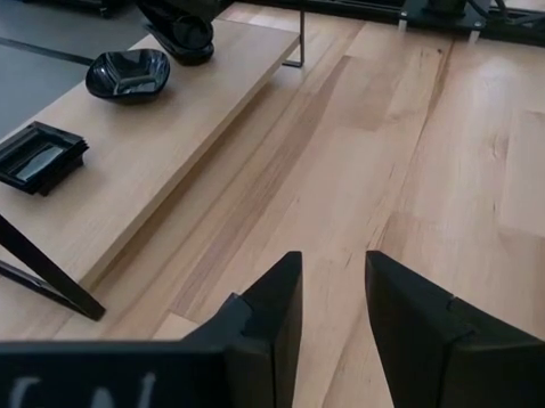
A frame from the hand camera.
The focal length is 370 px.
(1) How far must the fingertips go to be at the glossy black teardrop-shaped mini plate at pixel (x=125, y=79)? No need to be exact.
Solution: about 0.37m
